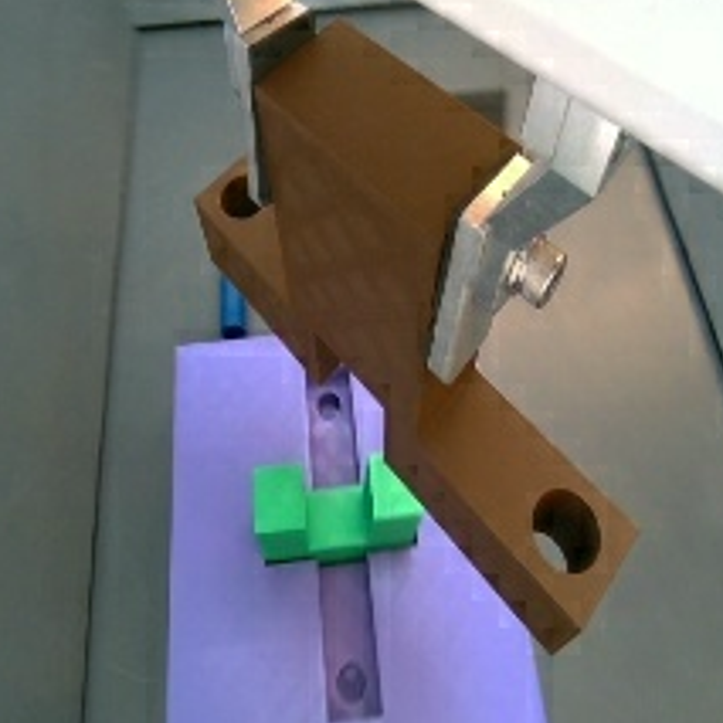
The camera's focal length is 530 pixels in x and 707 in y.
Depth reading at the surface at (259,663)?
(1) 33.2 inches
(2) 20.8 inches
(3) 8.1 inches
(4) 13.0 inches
(4) 13.0 inches
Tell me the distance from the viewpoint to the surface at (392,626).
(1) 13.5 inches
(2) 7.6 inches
(1) 13.5 inches
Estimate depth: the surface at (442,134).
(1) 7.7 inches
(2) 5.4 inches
(2) 5.4 inches
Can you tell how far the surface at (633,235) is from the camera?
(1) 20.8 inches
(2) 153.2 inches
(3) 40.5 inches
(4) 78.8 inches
(1) 20.8 inches
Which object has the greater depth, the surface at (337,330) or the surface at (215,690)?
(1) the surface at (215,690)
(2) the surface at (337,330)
(1) the surface at (215,690)
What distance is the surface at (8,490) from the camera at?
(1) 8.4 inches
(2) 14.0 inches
(2) 14.0 inches
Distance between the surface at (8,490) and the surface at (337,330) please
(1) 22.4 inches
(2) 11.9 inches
(2) 11.9 inches
